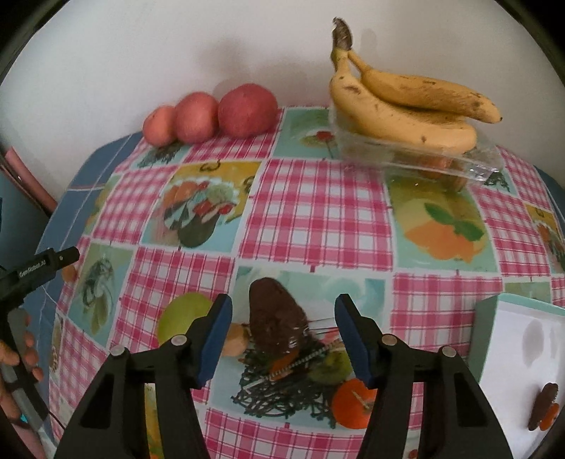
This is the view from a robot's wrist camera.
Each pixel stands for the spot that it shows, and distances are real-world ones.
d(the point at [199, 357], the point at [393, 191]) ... 20.6 cm
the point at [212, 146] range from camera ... 27.0 cm
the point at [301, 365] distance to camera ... 13.5 cm
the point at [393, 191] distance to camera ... 18.7 cm
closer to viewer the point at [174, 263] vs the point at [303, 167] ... The point at [174, 263]
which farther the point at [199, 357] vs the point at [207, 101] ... The point at [207, 101]
